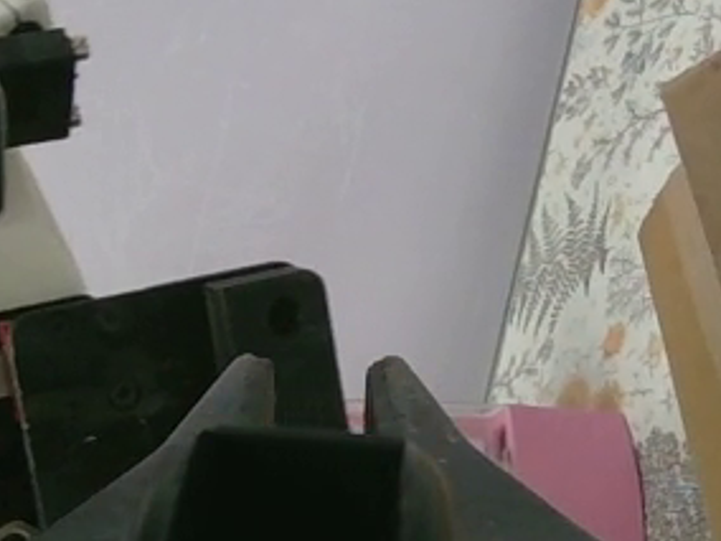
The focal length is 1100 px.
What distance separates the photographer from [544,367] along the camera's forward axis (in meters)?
0.696

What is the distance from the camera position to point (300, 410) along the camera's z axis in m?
0.210

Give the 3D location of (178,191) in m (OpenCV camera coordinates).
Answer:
(-0.135, -0.059, 0.812)

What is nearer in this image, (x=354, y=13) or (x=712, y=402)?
(x=712, y=402)

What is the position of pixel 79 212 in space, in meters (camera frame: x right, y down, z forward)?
(-0.204, -0.043, 0.793)

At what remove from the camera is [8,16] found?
0.654 ft

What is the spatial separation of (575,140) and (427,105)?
0.522ft

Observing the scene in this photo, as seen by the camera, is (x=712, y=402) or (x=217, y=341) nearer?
(x=217, y=341)

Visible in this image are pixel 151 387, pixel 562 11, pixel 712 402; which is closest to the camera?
pixel 151 387

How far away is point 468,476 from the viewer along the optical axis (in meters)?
0.100

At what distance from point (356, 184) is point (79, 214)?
0.210 m

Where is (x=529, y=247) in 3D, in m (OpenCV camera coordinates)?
(0.117, -0.016, 0.772)

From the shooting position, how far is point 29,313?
0.207 m

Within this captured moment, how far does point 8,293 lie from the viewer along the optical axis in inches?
8.50

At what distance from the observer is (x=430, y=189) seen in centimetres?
86.6

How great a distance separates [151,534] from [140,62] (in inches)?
29.81

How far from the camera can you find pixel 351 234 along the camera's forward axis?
84.7cm

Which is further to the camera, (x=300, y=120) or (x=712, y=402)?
(x=300, y=120)

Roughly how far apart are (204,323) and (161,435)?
0.076 ft

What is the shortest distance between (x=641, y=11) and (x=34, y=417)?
1.911 ft

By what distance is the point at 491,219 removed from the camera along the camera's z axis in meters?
0.880

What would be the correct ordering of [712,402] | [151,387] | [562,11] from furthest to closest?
[562,11]
[712,402]
[151,387]

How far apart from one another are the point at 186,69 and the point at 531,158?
285mm
